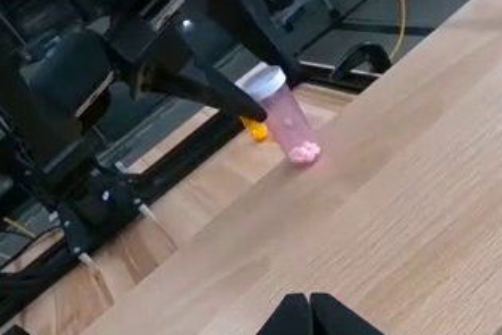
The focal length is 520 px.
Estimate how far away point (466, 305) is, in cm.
19.9
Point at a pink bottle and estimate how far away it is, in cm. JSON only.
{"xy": [266, 88], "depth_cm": 29.4}
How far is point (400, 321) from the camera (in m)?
0.21
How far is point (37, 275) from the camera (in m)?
0.72
